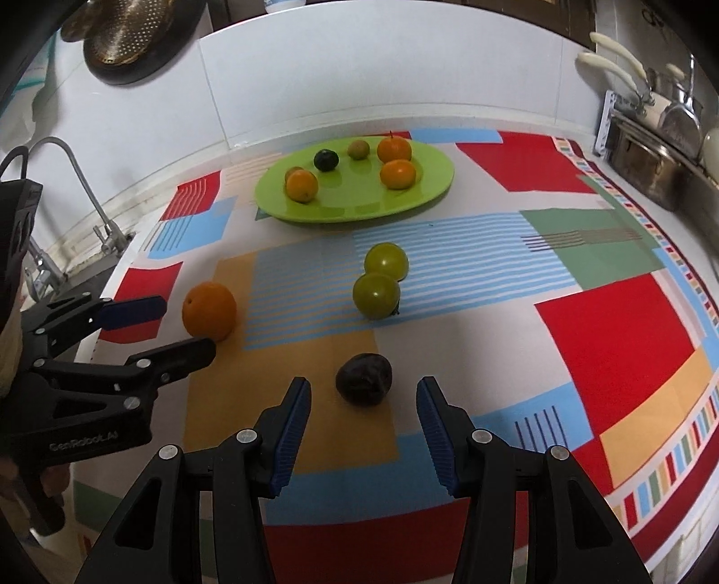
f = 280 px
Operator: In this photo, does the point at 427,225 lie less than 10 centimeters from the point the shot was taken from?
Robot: No
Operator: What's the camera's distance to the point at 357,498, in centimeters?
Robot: Relative to the camera, the point at 357,498 sits at a depth of 10.9 centimeters.
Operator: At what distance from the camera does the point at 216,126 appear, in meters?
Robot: From where the picture was taken, the point at 216,126 is about 0.305 meters away.
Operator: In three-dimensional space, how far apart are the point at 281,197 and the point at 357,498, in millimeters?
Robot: The Euclidean distance from the point at 281,197 to the point at 357,498 measures 268 millimeters.
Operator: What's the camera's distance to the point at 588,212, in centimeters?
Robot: The z-distance from the camera to the point at 588,212 is 23.0 centimeters.
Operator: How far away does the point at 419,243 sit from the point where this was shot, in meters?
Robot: The depth of the point at 419,243 is 0.212 meters.
